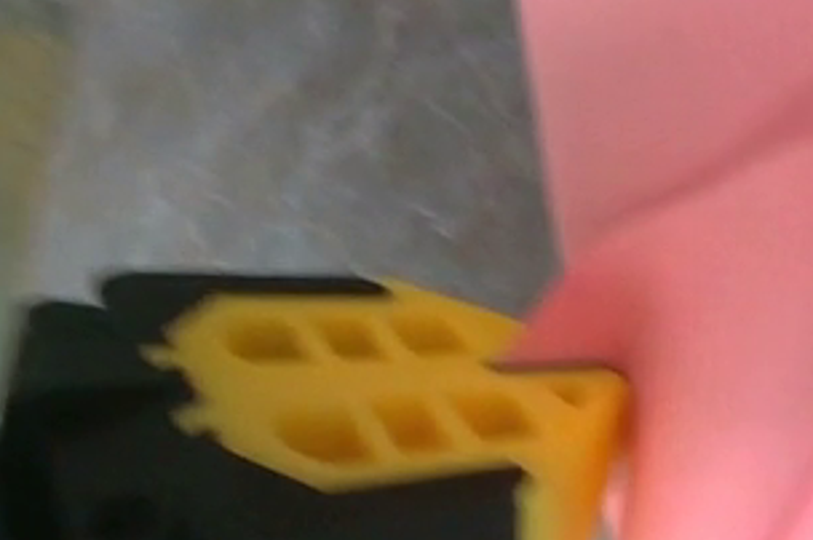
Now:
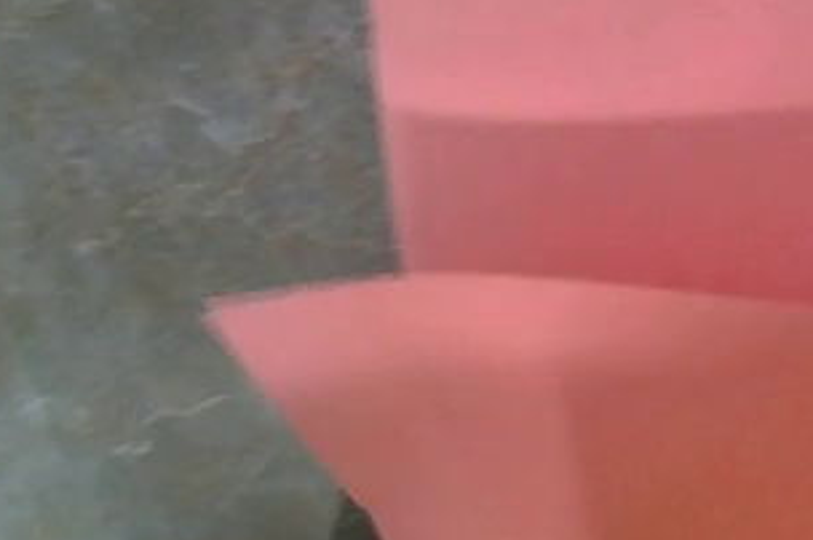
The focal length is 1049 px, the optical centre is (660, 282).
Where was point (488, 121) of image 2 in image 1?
[608, 201]
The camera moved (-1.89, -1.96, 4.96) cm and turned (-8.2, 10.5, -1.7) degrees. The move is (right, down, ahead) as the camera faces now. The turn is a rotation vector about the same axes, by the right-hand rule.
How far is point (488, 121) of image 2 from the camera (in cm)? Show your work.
In image 1: (608, 201)
Lens distortion: small
With the camera's turn undone = (608, 201) rotated by (8.2, -10.5, 1.7) degrees = (412, 38)
Parallax in y = 38 − 121 = -83 px
Pixels from centre = 38 − 282 = -244 px
Depth = (focal length × move down − pixels from centre × move ahead) / parallax = (1049 × (-1.96) − (-244) × 4.96) / (-83) = (-2056.04 − (-1210.24)) / (-83) = -845.8 / (-83) = 10.2 cm
